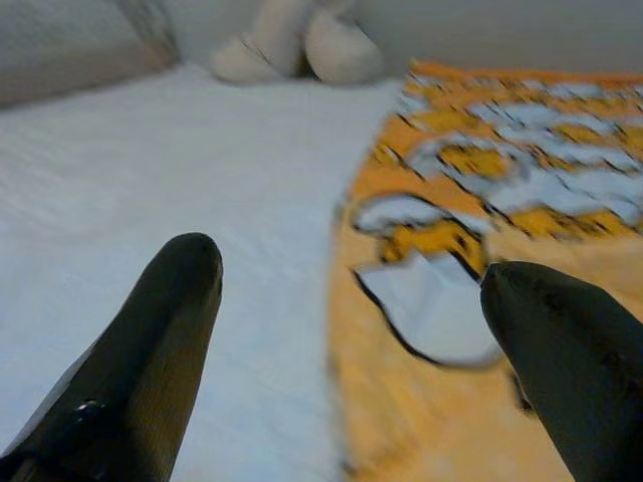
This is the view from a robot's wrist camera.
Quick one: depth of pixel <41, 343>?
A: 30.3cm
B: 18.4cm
A
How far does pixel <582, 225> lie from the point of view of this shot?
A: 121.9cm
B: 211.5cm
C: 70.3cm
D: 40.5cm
D
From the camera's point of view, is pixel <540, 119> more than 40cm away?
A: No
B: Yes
B
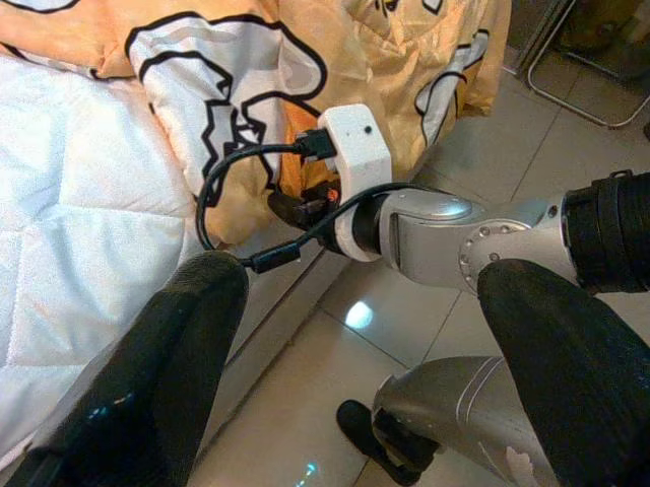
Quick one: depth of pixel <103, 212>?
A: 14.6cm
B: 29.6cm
B
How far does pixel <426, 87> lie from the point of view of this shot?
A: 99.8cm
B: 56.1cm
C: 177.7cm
B
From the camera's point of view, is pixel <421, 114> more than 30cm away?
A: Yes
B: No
A
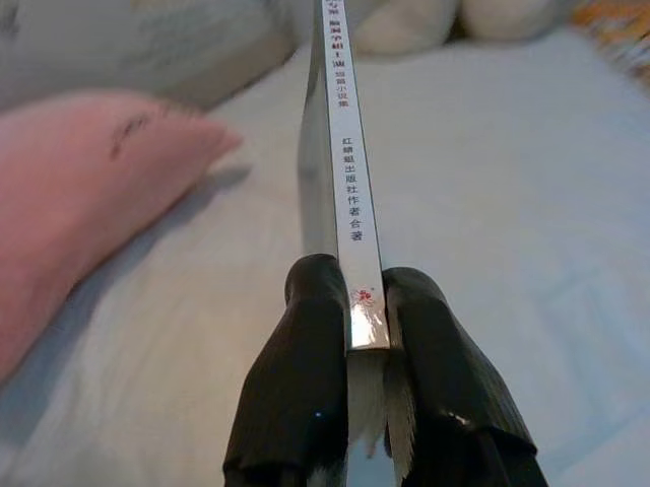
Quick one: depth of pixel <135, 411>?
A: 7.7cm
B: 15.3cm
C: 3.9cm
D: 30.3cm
D
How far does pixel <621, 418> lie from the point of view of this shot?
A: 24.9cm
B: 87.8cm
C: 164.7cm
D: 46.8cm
A
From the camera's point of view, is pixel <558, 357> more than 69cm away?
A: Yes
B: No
B
